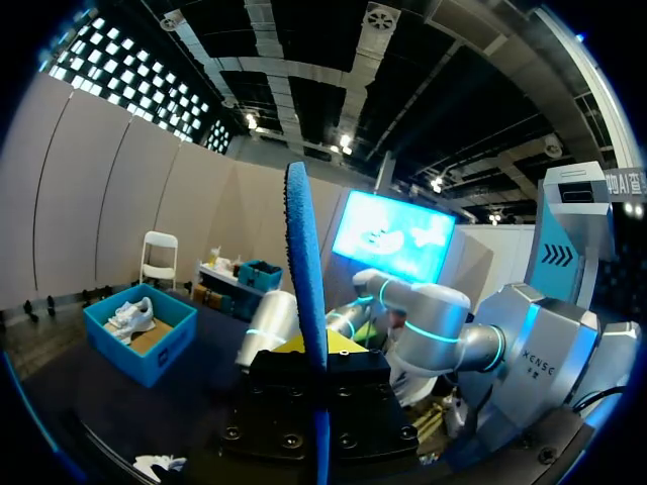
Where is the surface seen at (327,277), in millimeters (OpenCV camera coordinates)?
(56, 328, 2328)

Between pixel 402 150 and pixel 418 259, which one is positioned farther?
pixel 402 150

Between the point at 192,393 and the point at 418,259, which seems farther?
the point at 418,259

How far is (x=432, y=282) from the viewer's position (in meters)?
1.593

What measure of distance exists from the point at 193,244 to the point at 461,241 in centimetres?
337.3

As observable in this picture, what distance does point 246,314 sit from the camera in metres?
1.833

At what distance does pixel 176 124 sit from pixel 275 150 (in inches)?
143.52

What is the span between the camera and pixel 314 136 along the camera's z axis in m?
6.382

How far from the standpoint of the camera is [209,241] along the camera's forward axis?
2595mm

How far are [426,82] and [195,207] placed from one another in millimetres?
4626

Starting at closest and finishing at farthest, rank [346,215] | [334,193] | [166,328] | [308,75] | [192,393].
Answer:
[192,393] < [166,328] < [346,215] < [334,193] < [308,75]

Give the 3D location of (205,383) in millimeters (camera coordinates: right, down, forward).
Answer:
(-381, 447, 521)

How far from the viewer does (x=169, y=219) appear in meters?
2.074

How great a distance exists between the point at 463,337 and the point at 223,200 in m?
2.831

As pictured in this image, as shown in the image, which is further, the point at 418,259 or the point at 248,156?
the point at 248,156

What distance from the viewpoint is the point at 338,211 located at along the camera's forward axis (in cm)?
236.7

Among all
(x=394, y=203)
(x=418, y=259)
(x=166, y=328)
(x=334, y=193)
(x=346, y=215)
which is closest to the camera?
(x=166, y=328)

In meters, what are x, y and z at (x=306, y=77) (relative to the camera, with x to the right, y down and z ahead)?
(-0.337, -3.799, 3.657)

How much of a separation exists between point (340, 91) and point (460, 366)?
5443 millimetres

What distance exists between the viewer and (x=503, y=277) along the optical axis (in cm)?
210.0

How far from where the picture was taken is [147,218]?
1.807 metres

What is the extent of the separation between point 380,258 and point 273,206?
1.375 meters

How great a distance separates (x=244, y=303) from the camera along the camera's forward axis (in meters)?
1.845
